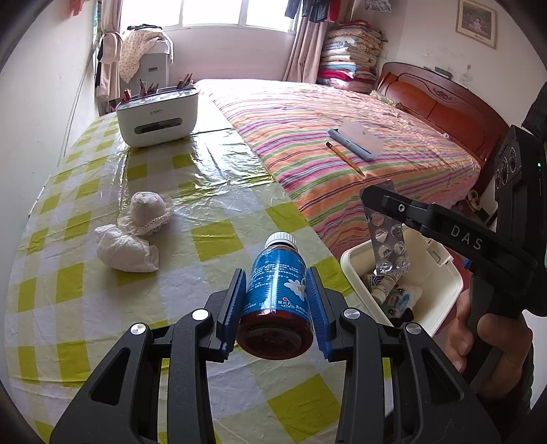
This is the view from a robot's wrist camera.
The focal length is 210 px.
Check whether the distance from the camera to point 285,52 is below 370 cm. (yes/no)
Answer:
yes
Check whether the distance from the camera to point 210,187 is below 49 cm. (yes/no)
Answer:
yes
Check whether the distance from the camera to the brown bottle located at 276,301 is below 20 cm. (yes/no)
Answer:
yes
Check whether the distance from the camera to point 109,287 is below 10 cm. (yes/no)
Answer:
no
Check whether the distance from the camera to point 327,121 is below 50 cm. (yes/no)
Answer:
no
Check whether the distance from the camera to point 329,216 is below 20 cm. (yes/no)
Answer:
no
